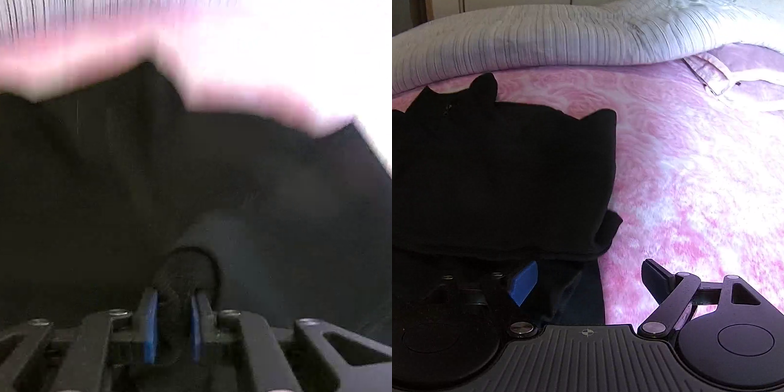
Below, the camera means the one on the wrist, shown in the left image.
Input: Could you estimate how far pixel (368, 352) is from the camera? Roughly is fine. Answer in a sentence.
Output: The camera is 7 cm from pixel (368, 352).
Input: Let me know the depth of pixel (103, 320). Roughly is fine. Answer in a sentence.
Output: The camera is 9 cm from pixel (103, 320).
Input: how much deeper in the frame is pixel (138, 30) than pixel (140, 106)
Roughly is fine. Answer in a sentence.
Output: That's about 10 cm.
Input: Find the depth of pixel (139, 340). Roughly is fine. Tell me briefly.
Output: Close to 9 cm.
